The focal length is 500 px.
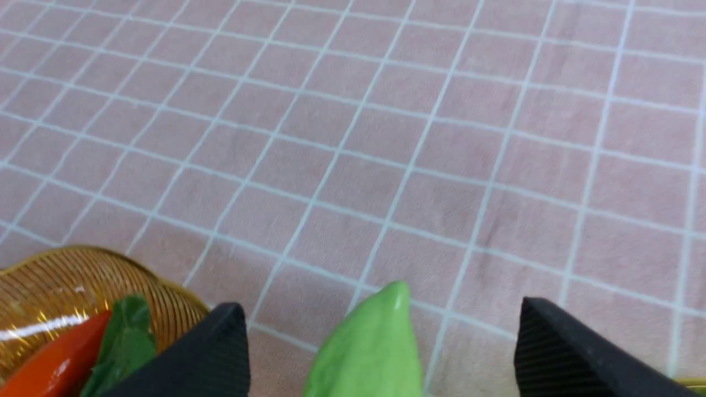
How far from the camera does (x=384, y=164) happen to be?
32.8 cm

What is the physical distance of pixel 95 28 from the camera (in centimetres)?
46.4

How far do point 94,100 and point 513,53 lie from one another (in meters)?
0.333

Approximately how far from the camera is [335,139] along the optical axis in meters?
0.346

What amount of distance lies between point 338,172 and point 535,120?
13.1 centimetres

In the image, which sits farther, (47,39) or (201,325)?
(47,39)

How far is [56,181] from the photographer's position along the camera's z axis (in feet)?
1.227

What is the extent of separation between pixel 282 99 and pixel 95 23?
0.753 ft

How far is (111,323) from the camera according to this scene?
26.9cm

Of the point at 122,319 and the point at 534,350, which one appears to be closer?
the point at 534,350

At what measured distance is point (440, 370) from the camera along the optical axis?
0.255 metres

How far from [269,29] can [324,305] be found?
24.9 centimetres

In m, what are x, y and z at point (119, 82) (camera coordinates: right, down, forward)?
(-0.203, -0.104, 0.419)

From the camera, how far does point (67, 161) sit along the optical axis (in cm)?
38.3

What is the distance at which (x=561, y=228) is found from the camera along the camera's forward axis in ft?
0.921

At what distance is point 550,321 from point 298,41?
35.3cm

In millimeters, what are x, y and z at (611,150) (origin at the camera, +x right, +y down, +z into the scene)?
(147, -34, 300)

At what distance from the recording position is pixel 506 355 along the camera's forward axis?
252mm

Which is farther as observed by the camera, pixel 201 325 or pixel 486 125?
pixel 486 125

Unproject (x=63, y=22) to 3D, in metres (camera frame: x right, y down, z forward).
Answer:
(-0.287, -0.177, 0.479)

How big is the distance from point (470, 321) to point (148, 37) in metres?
0.369

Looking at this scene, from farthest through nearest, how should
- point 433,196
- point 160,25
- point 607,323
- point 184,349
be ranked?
point 160,25 → point 433,196 → point 607,323 → point 184,349

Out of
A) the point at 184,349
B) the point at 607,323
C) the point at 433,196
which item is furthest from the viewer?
the point at 433,196
